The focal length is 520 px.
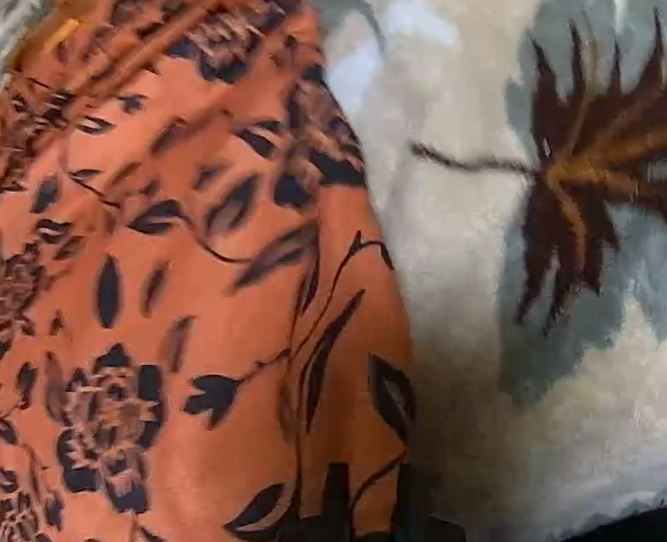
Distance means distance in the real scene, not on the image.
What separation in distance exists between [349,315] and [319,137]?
79 millimetres

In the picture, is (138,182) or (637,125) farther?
(138,182)

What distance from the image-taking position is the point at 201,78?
259 mm

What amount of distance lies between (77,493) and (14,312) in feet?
0.442

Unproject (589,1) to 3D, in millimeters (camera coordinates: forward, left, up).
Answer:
(175, -101, 115)

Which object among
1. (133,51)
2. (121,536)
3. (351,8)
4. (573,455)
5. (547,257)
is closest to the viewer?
(573,455)

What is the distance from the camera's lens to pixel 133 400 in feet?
0.645

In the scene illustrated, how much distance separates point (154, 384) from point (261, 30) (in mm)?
183

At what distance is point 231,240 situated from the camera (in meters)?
0.199

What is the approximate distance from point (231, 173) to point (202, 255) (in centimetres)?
3.7

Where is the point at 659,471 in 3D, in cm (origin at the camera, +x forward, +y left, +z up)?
(12.0, -9.4, -5.5)

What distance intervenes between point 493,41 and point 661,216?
0.096 metres

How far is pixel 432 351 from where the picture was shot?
0.160 m

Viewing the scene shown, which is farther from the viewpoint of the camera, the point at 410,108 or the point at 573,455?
the point at 410,108

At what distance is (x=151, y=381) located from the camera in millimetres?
195

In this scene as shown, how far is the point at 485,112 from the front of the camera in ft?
0.583

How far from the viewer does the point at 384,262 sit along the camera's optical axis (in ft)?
0.572

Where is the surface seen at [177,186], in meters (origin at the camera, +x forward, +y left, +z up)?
(0.231, 0.072, 0.040)

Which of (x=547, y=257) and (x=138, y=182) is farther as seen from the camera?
(x=138, y=182)

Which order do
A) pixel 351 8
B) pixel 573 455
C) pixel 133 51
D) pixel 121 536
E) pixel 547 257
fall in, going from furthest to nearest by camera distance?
pixel 133 51, pixel 351 8, pixel 121 536, pixel 547 257, pixel 573 455

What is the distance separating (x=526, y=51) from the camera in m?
0.178

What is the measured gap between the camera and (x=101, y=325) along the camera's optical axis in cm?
22.5

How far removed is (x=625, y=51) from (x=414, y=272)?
0.118 meters
